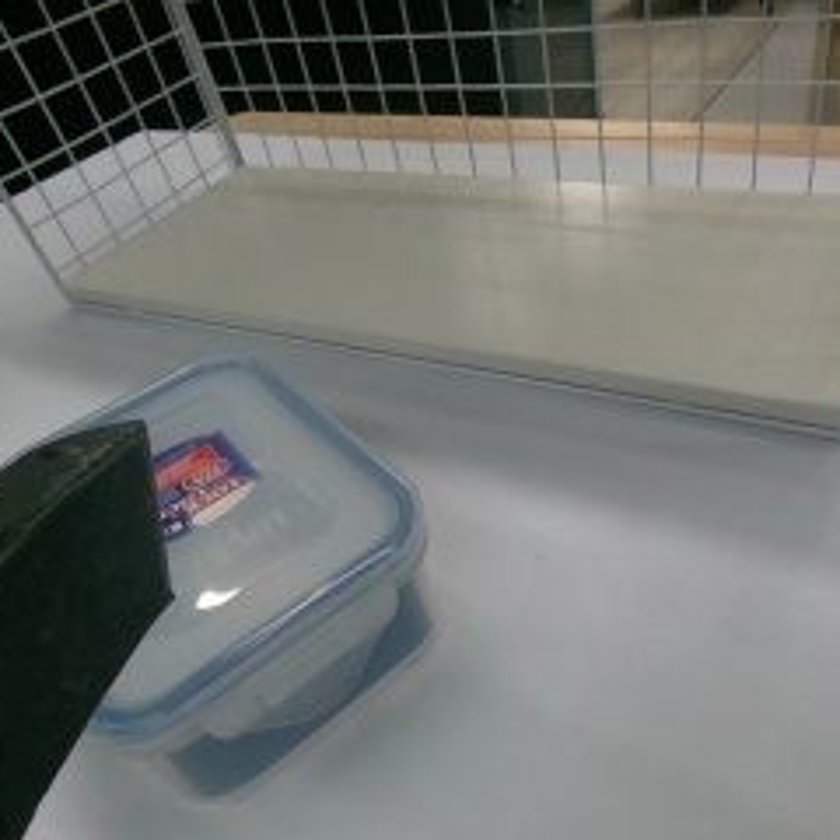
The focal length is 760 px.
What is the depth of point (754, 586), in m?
0.21
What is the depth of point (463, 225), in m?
0.39
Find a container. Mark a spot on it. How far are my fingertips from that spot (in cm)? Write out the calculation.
Where the fingertips would meet: pixel (552, 463), depth ≈ 11.2 cm
Container: pixel (288, 621), depth ≈ 17.1 cm
Ahead = object depth - fingertip depth = 17.1 - 11.2 = 5.9 cm
Right of the fingertips ≈ -5.4 cm
Down from the fingertips ≈ 3.9 cm
Distance = sqrt(ahead^2 + right^2 + down^2) = sqrt(5.9^2 + (-5.4)^2 + 3.9^2) = 8.9 cm
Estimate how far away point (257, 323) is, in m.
0.36
